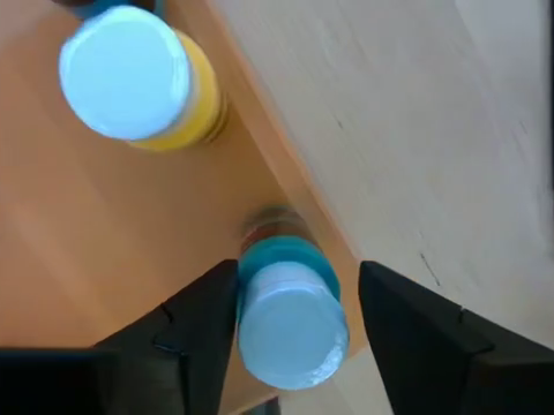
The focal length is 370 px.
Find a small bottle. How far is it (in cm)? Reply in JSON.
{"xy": [294, 333], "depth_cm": 8.7}
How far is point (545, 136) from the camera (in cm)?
18.0
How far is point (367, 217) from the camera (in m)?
0.186
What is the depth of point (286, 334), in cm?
8.7
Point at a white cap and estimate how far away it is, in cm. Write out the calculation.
Pixel: (125, 63)
Opposite edges: (81, 29), (174, 121)
Size in the image = sqrt((174 - 81)**2 + (121 - 29)**2) = 131 px
Physical size ~ 2.5 cm
Depth = focal length * physical size / size in the image = 370 * 2.5 / 131 = 7.1 cm
